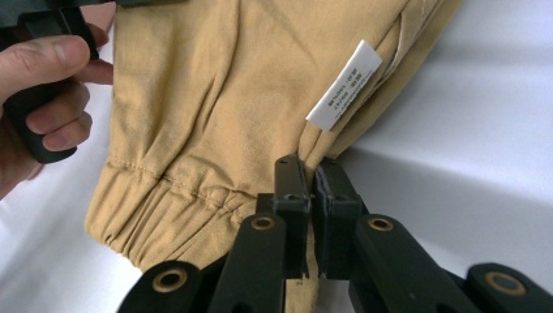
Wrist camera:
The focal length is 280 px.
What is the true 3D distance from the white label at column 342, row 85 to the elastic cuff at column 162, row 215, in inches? 4.5 inches
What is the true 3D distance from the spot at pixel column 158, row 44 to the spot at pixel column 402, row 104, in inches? 4.7 inches
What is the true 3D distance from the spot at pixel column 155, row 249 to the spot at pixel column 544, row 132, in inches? 6.7 inches
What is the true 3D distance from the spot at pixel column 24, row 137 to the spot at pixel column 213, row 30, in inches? 6.0 inches
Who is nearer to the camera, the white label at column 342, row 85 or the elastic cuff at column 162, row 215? the white label
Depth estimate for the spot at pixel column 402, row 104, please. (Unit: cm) 12.9 centimetres
